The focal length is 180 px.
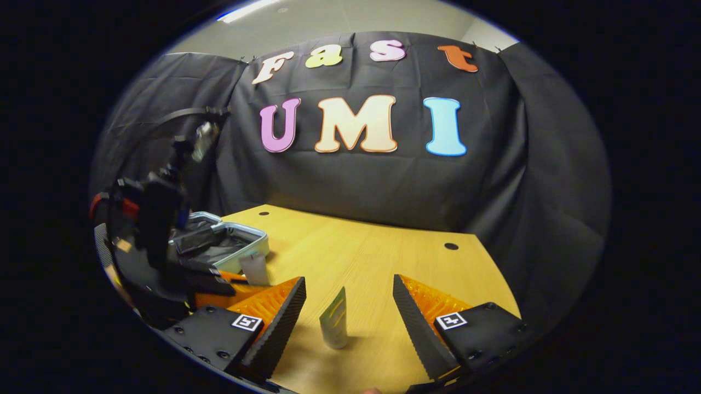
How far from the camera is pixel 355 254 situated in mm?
508

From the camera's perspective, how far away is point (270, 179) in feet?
2.770

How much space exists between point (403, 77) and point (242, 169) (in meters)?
1.045

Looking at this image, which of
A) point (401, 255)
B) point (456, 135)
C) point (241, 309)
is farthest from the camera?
point (456, 135)

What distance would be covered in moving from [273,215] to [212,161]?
1.967ft

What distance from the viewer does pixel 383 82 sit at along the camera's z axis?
63.0 cm

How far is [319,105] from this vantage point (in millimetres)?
712

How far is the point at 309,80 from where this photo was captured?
69.5 centimetres

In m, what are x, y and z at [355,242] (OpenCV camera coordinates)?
(0.016, 0.157, 0.581)

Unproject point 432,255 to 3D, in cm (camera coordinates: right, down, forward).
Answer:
(25.9, 19.5, 49.2)

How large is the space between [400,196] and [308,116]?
0.601 metres

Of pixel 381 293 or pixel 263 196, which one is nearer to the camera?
pixel 381 293

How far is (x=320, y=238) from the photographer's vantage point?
0.594 metres

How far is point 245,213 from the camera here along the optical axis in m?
0.789

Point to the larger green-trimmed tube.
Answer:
(334, 319)

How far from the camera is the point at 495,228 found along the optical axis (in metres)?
0.617

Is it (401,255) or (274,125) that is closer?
(401,255)

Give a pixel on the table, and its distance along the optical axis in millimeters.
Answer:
(383,262), 466 millimeters

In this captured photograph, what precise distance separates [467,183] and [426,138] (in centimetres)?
27.9
